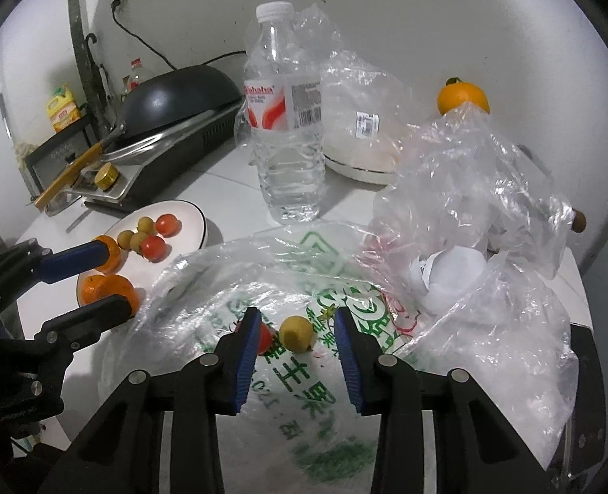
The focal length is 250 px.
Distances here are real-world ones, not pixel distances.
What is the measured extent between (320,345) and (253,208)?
0.19 meters

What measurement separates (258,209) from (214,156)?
224 millimetres

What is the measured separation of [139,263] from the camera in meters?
0.24

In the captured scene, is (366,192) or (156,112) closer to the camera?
(366,192)

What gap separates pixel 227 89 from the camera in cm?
41.3

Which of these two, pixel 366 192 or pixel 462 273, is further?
pixel 366 192

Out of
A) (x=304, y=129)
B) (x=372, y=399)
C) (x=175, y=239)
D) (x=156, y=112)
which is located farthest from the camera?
(x=156, y=112)

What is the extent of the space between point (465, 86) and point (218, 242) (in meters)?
0.44

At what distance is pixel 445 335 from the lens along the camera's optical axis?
5.39 inches

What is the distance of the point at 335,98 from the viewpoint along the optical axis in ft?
0.87

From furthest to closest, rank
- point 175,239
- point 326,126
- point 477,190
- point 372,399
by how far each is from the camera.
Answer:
point 326,126
point 175,239
point 477,190
point 372,399

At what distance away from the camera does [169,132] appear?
1.078 ft

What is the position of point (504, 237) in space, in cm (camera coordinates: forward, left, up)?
(12.1, -13.0, 0.6)

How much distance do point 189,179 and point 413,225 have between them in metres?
0.36

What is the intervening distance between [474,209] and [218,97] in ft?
1.51

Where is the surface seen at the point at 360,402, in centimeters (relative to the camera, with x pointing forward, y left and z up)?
(6.5, -1.8, -4.9)

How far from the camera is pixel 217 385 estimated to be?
6.5cm

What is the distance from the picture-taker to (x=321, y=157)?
8.96 inches

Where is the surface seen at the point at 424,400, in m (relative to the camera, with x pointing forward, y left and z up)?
(0.063, -0.041, -0.051)

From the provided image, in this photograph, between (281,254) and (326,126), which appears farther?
(326,126)

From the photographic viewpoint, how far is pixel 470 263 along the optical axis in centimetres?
14.1

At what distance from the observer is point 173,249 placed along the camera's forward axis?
0.807ft

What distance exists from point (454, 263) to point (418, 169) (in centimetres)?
7.0
